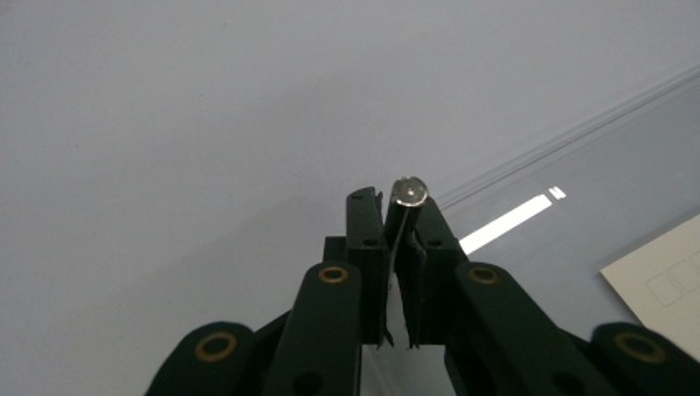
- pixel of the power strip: can't see any power strip
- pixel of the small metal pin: (411, 193)
